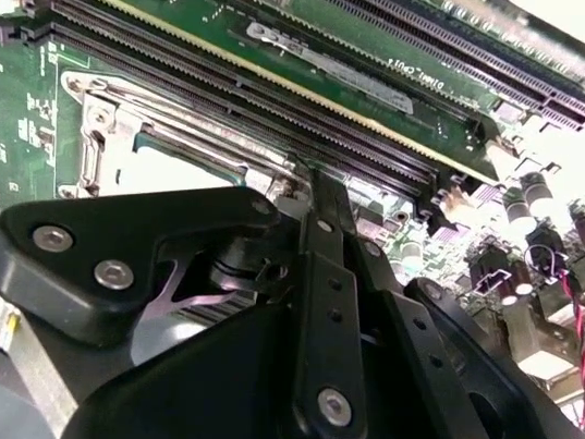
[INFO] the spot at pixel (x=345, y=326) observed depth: 8.2 cm
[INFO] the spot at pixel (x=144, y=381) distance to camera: 6.2 cm
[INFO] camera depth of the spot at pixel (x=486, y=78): 11.6 cm
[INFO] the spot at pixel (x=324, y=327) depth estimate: 7.9 cm
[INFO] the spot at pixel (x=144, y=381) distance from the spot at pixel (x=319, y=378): 2.6 cm
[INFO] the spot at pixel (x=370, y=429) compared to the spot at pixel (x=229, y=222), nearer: the spot at pixel (x=370, y=429)
